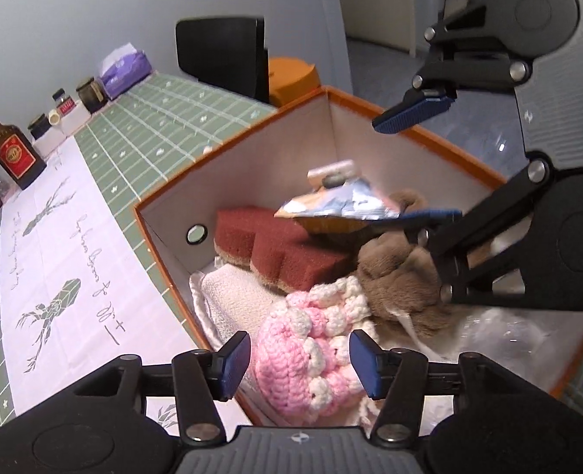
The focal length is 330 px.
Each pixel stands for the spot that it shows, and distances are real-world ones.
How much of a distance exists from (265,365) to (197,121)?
47.2 centimetres

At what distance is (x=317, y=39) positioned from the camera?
123.0cm

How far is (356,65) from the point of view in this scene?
6.537 ft

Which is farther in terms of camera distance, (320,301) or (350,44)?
(350,44)

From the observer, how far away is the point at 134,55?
2.434 ft

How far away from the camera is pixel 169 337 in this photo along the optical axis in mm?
292

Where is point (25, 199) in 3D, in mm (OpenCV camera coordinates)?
(-642, -104, 585)

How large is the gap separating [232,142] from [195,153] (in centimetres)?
22.8

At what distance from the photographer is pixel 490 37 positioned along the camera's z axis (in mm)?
96

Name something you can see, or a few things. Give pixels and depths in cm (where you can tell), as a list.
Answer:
- black chair [219, 57]: 61.9 cm
- purple tissue pack [124, 65]: 73.6 cm
- white towel [232, 300]
- foil snack bag [342, 209]: 23.3 cm
- orange-rimmed box [360, 130]: 29.6 cm
- red-brown sponge [280, 247]: 25.2 cm

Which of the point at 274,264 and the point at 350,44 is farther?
the point at 350,44

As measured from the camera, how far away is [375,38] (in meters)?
2.15

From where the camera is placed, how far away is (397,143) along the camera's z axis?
0.26 metres

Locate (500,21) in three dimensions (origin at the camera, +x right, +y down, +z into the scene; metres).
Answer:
(0.083, -0.089, 0.089)

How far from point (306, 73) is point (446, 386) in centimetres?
99.3

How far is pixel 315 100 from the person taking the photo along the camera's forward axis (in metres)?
0.29

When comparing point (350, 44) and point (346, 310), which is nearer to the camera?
point (346, 310)
